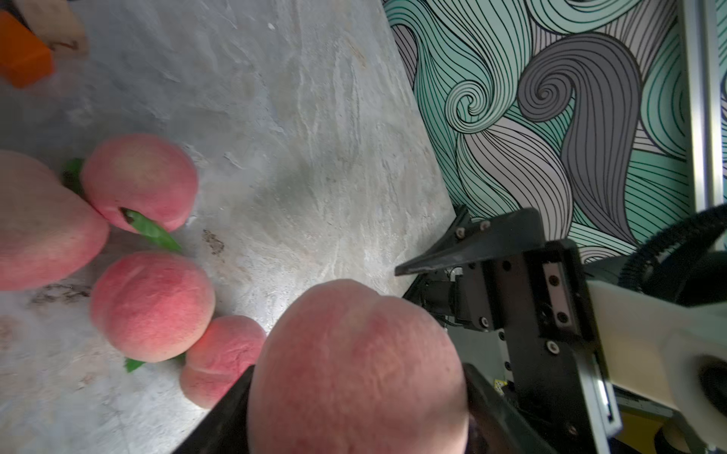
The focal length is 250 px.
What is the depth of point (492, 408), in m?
0.070
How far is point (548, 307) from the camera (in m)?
0.162
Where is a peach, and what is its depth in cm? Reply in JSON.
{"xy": [357, 385], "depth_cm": 6.3}
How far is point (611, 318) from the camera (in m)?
0.143
